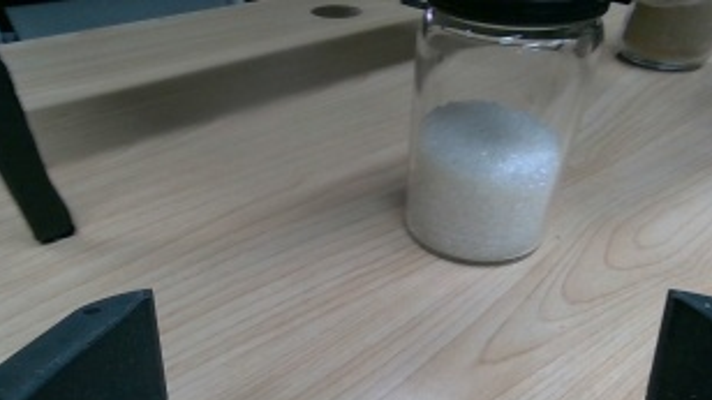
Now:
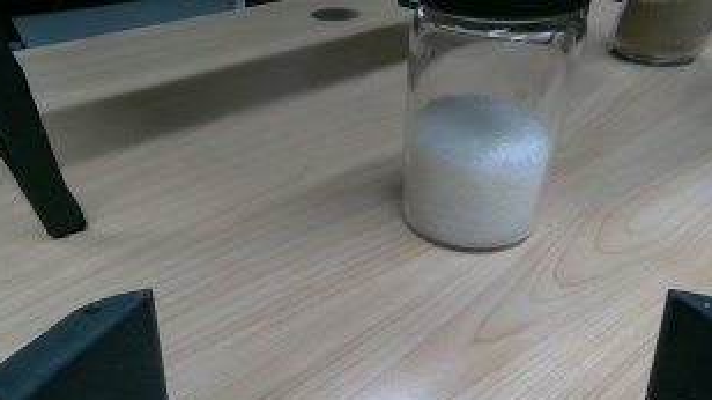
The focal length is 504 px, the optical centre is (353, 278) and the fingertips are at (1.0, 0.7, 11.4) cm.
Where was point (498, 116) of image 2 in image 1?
[506, 125]
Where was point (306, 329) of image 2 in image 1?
[304, 346]
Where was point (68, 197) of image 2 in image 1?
[56, 200]
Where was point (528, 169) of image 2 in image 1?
[537, 181]
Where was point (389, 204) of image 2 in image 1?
[392, 213]
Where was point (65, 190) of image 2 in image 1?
[54, 192]
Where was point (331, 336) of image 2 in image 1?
[331, 354]
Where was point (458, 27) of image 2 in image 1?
[469, 31]
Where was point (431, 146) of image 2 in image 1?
[437, 155]
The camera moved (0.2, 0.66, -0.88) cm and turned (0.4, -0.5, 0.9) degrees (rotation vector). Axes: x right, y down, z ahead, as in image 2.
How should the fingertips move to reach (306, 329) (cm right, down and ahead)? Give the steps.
Match in image 1: (304, 346)
Lens distortion: small
Without the rotation = (304, 346) rotated by (-0.4, 0.5, -0.9) degrees = (309, 350)
Shift in y = 350 - 329 = 21 px
Pixels from centre = 350 - 278 = 72 px
Depth = (focal length * move down - pixels from centre * move ahead) / shift = (504 * 0.66 - 72 * (-0.88)) / 21 = (332.64 - (-63.36)) / 21 = 396 / 21 = 18.9 cm
Right of the camera = (x - centre x) * depth / focal length = (306 - 353) * 18.9 / 504 = -1.8 cm
Down from the camera = (y - centre y) * depth / focal length = (329 - 278) * 18.9 / 504 = 1.9 cm
From the fingertips = (right, down, depth) - fingertips = (-1.8, 1.9, 18.9) - (1.0, 0.7, 11.4) = (-2.8, 1.2, 7.5) cm
Would closing now pinch that exact spot? no
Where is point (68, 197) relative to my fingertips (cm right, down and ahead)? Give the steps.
Match in image 1: (56, 200)
Lens distortion: small
Without the rotation = (56, 200) rotated by (-0.4, 0.5, -0.9) degrees = (61, 209)
Shift in y = 209 - 197 = 12 px
Pixels from centre = 209 - 278 = -69 px
Depth = (focal length * move down - pixels from centre * move ahead) / shift = (504 * 0.66 - (-69) * (-0.88)) / 12 = (332.64 - 60.72) / 12 = 271.92 / 12 = 22.7 cm
Right of the camera ≈ -13.0 cm
Down from the camera ≈ -3.7 cm
From the fingertips = (right, down, depth) - fingertips = (-13.0, -3.7, 22.7) - (1.0, 0.7, 11.4) = (-14.0, -4.4, 11.3) cm
Would closing now pinch that exact spot? no
